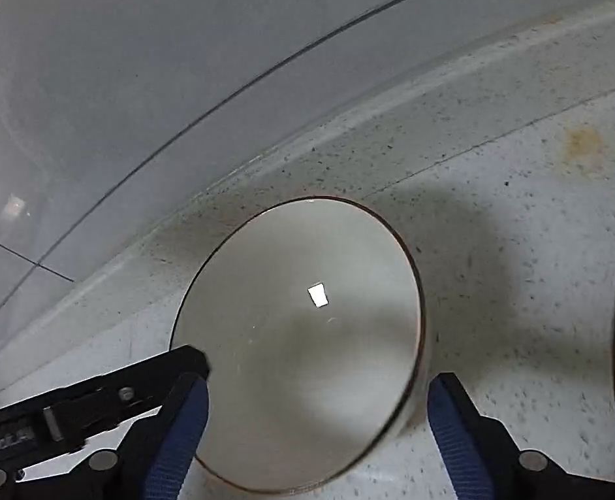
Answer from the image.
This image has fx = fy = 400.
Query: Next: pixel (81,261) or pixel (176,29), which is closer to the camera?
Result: Pixel (176,29)
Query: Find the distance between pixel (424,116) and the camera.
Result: Approx. 0.185 m
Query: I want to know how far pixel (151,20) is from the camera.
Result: Approx. 0.134 m
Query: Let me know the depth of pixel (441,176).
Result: Approx. 0.217 m
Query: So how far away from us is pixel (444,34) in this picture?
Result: Approx. 0.150 m
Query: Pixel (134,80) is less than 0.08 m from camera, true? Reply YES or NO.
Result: NO
